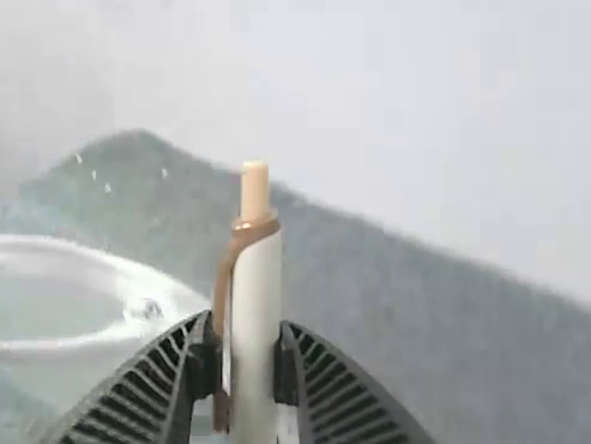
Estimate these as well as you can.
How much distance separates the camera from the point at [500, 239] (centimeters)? 49.0
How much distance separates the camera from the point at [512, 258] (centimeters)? 49.2
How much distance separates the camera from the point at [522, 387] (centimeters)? 40.3
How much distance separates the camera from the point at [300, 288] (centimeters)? 49.0
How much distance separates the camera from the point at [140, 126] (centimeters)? 75.6
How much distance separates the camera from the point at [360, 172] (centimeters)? 54.7
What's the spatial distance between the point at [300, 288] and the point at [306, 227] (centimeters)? 9.1
